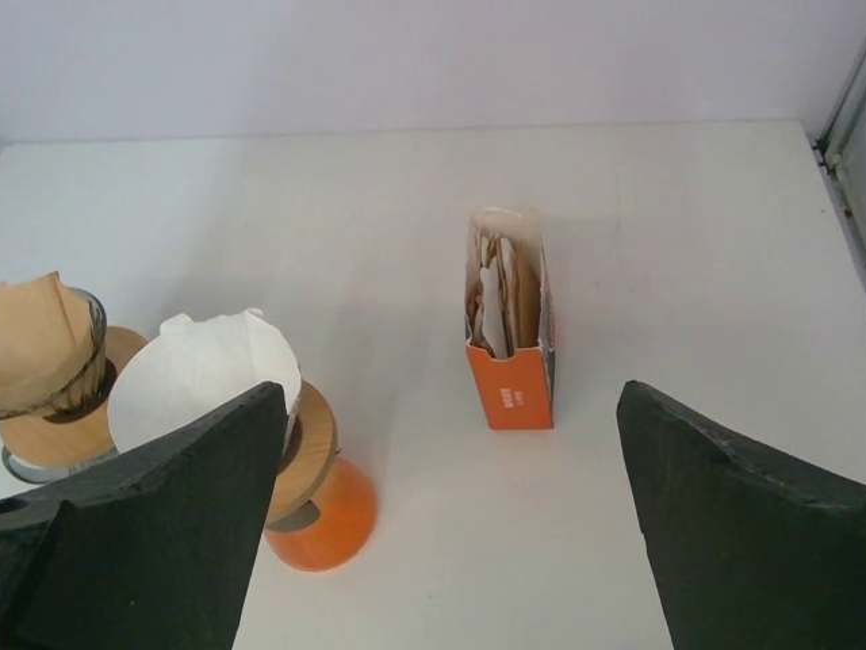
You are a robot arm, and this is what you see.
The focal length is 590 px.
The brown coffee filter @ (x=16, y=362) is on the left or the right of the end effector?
left
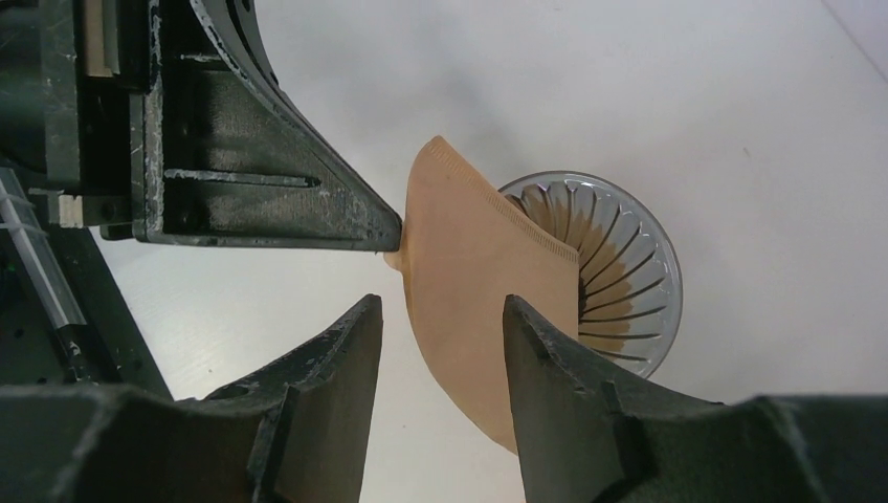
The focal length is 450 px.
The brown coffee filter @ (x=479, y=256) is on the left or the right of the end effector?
right
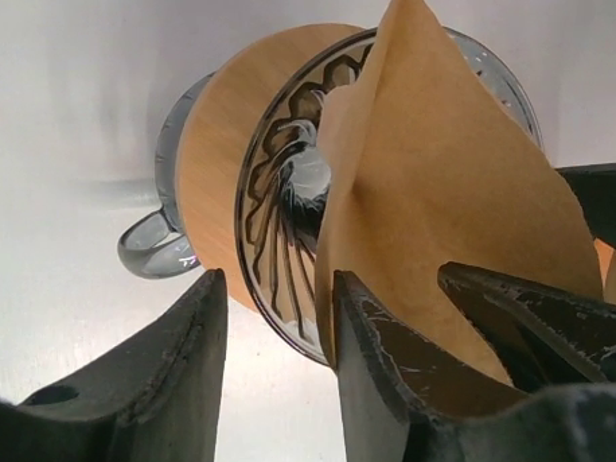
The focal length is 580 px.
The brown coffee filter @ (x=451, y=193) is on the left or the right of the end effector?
right
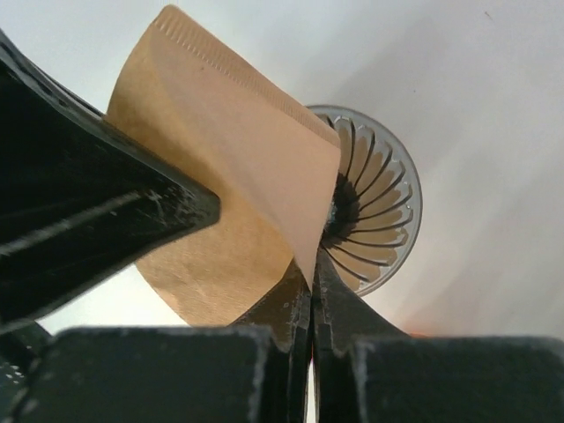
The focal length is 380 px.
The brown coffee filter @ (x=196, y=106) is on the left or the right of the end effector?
left
